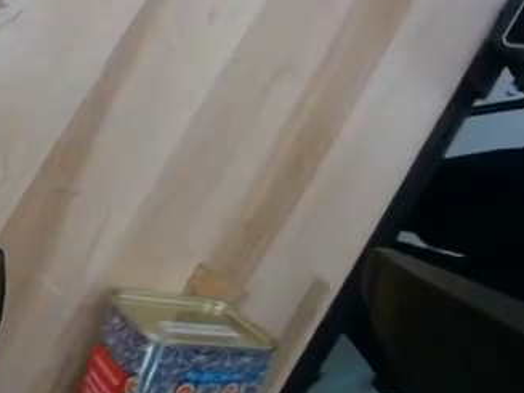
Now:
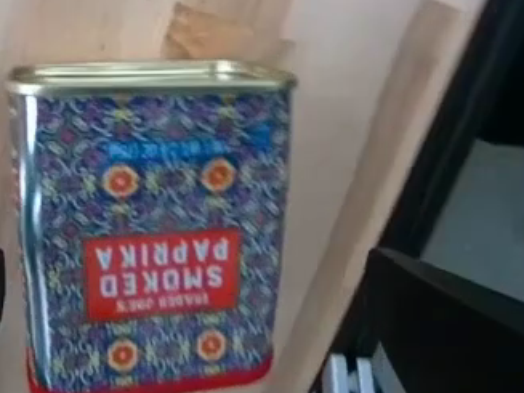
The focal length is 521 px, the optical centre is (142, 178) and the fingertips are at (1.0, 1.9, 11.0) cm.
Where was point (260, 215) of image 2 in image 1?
out of view
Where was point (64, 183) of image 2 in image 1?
[159, 390]
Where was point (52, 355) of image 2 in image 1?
out of view
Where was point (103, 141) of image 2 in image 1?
[186, 370]
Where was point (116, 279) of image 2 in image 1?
out of view
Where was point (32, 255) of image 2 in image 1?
out of view
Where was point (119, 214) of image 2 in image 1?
out of view
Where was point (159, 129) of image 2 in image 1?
[214, 366]
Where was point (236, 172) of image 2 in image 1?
[238, 389]
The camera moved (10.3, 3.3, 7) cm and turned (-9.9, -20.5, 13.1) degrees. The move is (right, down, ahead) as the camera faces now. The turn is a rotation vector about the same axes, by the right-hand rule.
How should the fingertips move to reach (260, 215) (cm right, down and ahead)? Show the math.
Same point in image 1: out of view, so can't triangulate
Depth by eye ≈ 12.5 cm
Right of the camera = (x - centre x) · depth / focal length = (260 - 142) · 12.5 / 521 = 2.8 cm
Down from the camera = (y - centre y) · depth / focal length = (215 - 178) · 12.5 / 521 = 0.9 cm
From the fingertips = (right, down, depth) - fingertips = (2.8, 0.9, 12.5) - (1.0, 1.9, 11.0) = (1.8, -1.0, 1.5) cm
Between the fingers? no
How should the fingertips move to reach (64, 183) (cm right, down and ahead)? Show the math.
Same point in image 1: (159, 390)
Lens distortion: small
Corrected for the turn = (159, 390) rotated by (9.9, 20.5, -13.1) degrees = (390, 274)
Parallax in x = 390 - 64 = 326 px
Pixels from centre = 390 - 142 = 248 px
Depth = (focal length · move right - pixels from centre · move ahead) / parallax = (521 · 10.3 - 248 · 7) / 326 = (5366.3 - 1736) / 326 = 3630.3 / 326 = 11.1 cm
Right of the camera = (x - centre x) · depth / focal length = (64 - 142) · 11.1 / 521 = -1.7 cm
Down from the camera = (y - centre y) · depth / focal length = (183 - 178) · 11.1 / 521 = 0.1 cm
From the fingertips = (right, down, depth) - fingertips = (-1.7, 0.1, 11.1) - (1.0, 1.9, 11.0) = (-2.7, -1.8, 0.1) cm
Between the fingers? maybe
